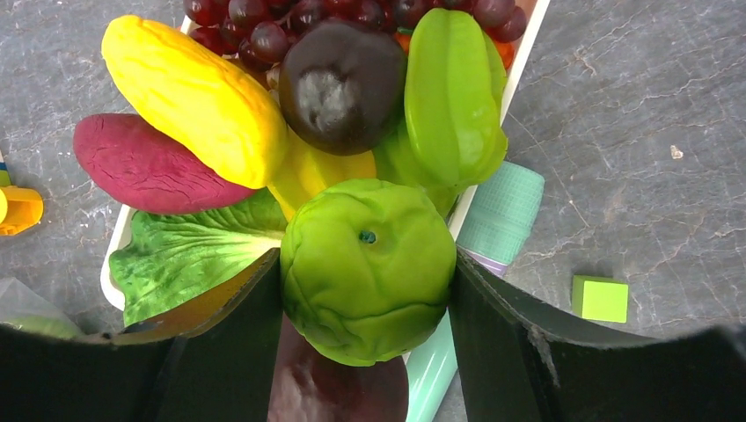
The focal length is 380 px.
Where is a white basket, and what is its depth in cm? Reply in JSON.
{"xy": [120, 230], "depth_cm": 25.2}
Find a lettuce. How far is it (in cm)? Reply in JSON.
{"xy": [187, 251], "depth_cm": 21.7}
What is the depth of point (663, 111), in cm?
25.0
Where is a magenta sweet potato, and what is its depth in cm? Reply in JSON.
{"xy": [146, 170], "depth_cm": 19.9}
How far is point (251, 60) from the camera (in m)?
0.212
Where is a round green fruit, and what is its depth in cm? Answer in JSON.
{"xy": [369, 246], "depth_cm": 11.6}
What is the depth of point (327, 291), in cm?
11.3
